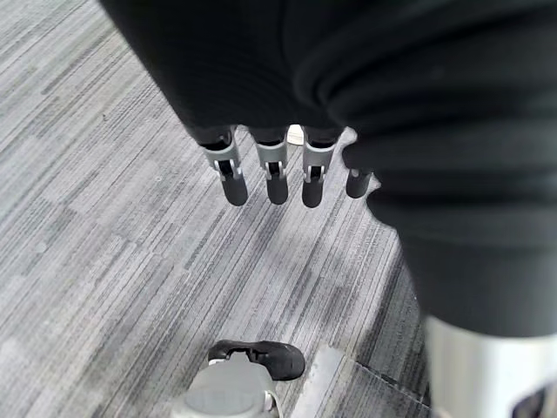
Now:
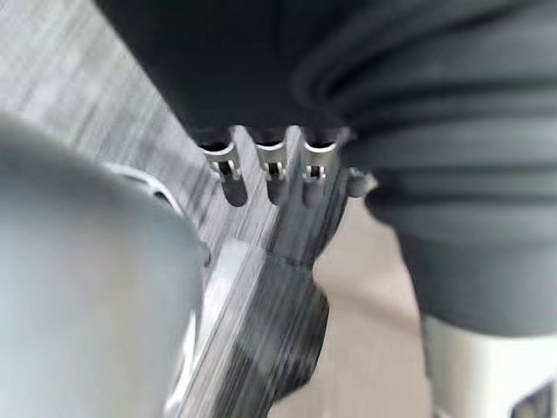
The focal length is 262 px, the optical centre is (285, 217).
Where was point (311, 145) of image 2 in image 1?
on the gripper
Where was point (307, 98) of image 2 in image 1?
on the gripper
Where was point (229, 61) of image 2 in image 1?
on the gripper
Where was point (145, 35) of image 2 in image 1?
on the gripper
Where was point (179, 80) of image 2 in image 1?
on the gripper
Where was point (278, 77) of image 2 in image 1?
on the gripper
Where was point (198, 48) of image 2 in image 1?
on the gripper
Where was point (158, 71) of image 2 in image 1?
on the gripper
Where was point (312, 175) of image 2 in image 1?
on the gripper
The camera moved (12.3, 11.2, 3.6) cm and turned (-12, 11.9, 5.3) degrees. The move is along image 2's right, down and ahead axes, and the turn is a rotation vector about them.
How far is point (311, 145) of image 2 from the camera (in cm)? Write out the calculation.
Same point in image 1: it moves with the camera, so can't triangulate
Depth by eye ≈ 14.1 cm
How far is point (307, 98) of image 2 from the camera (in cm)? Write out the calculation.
Same point in image 1: it moves with the camera, so can't triangulate
Depth by eye ≈ 7.0 cm
